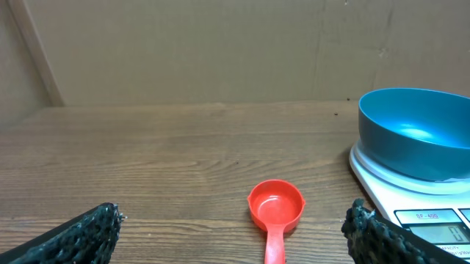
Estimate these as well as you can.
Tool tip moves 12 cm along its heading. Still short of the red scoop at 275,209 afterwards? Yes.
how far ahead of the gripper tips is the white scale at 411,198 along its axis Around 14.8 cm.
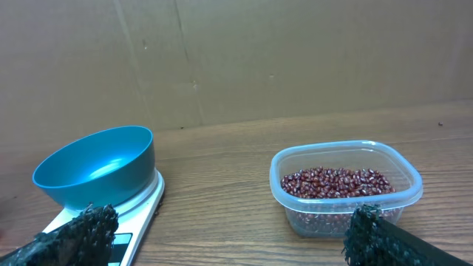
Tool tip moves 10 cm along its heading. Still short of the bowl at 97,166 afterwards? Yes.
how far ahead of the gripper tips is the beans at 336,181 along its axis Around 18.4 cm.
